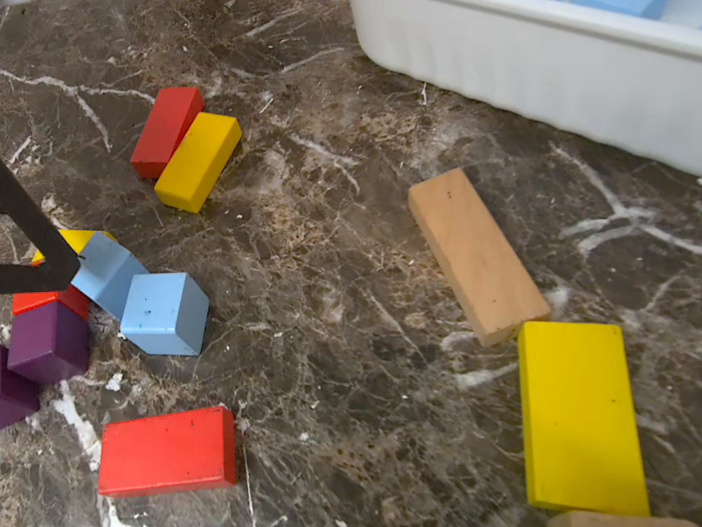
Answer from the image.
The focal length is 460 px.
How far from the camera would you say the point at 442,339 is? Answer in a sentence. It's about 21.1 cm away.
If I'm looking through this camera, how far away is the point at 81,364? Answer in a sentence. That's 21.5 cm.
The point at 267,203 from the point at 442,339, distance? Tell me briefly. About 11.5 cm, straight-line.
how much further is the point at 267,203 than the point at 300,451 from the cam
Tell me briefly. Roughly 6.7 cm.
